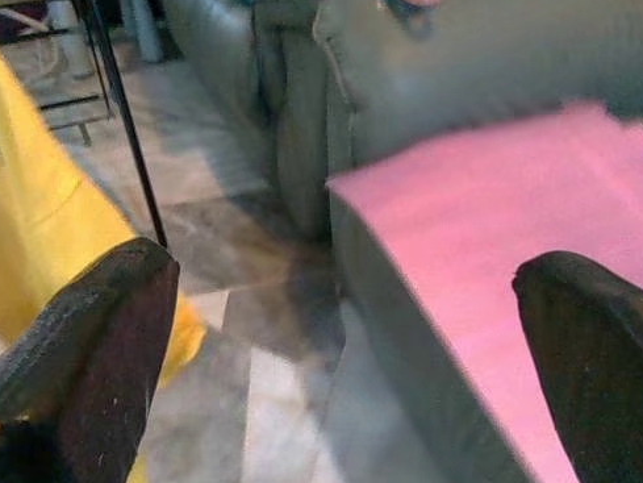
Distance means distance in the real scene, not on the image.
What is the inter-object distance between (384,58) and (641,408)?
0.598 meters

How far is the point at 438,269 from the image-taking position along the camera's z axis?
0.505 metres

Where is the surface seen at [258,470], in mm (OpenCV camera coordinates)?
(-95, 345, 786)

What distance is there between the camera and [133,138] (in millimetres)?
910

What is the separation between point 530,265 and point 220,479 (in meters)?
0.782

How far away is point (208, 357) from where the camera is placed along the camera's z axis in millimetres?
919

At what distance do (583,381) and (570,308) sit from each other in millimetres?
11

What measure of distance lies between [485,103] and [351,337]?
18.88 inches

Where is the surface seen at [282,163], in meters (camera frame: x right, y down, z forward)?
(-0.078, -0.151, 1.045)

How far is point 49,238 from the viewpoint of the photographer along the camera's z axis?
1.114 feet

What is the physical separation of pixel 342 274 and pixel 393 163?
17.3cm

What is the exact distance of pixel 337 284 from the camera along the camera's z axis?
1.040 m

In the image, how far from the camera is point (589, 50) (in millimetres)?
646

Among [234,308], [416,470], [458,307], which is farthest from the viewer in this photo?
[234,308]

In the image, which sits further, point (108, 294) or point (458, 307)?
point (458, 307)

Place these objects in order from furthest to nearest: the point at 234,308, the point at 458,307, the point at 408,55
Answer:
the point at 234,308, the point at 408,55, the point at 458,307

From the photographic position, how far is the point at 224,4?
3.452 ft

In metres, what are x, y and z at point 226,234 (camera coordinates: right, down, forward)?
(-0.203, -0.013, 1.136)

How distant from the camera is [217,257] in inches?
42.81

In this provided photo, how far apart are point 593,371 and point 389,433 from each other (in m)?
0.809

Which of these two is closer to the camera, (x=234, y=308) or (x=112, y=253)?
(x=112, y=253)

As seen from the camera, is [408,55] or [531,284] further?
[408,55]

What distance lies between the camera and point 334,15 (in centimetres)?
66.9
